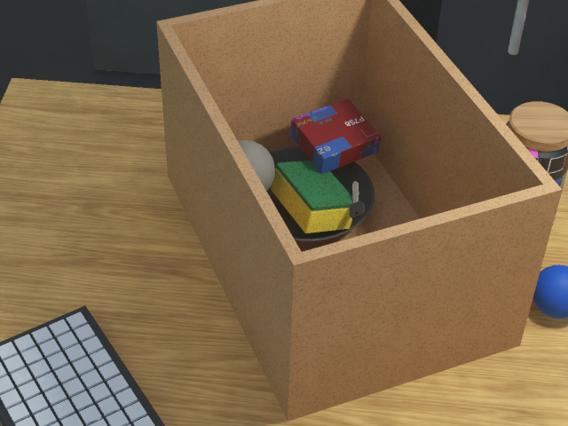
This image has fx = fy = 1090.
### What's the distance to the ball @ (552, 291) from the camera position?
111.9 cm

### How far from the sponge @ (312, 197) is the key @ (356, 206)?
4.8 cm

### Distance from the box @ (335, 136) to the ball @ (552, 291)?
29.6 cm

### distance from camera to the key @ (356, 206)?
118.1 cm

